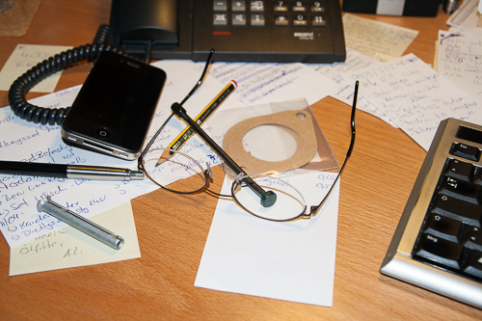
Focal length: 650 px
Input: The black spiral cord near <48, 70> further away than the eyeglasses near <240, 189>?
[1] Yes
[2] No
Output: [1]
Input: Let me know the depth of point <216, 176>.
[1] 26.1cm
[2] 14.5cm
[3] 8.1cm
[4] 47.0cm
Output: [4]
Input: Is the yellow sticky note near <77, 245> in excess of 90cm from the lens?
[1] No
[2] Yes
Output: [1]
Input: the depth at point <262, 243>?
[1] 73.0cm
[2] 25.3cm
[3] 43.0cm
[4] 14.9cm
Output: [3]
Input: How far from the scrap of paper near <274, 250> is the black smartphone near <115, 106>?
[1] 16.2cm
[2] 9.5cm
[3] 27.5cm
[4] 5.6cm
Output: [1]
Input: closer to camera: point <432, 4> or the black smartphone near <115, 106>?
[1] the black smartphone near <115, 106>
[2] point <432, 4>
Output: [1]
